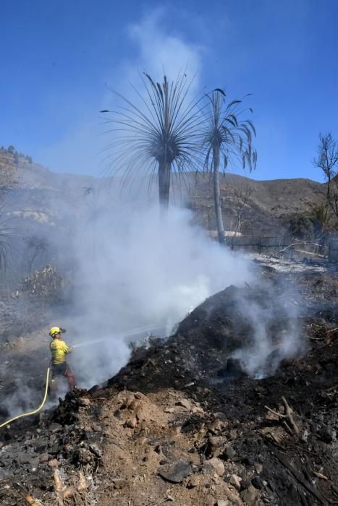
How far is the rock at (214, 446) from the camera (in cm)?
367.2
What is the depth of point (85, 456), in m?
3.45
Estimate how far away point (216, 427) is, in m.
3.98
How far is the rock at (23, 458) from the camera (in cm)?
364.2
